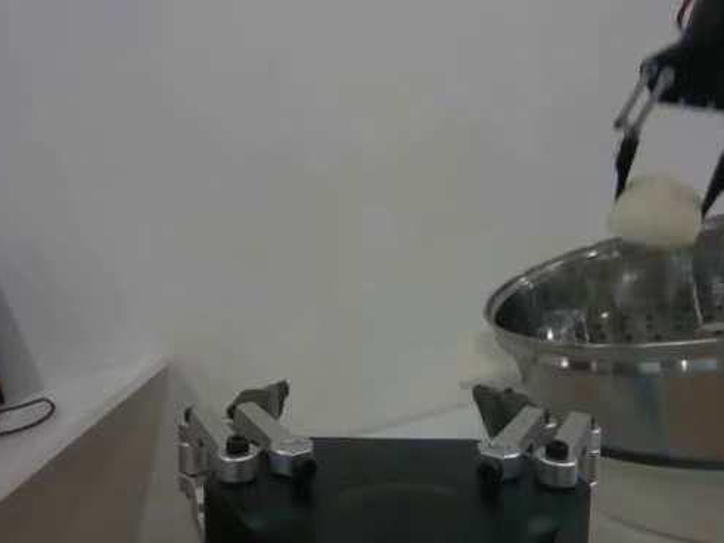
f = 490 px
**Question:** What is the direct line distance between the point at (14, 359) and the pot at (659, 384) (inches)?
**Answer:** Around 33.5 inches.

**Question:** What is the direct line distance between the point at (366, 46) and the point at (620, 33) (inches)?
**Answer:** Around 12.9 inches.

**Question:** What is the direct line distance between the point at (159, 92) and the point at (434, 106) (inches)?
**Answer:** Around 14.9 inches.

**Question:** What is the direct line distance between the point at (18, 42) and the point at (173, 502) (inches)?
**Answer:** Around 28.0 inches.

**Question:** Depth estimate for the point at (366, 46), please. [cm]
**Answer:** Around 65.0 centimetres.

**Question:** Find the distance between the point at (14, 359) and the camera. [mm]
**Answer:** Around 741 millimetres.

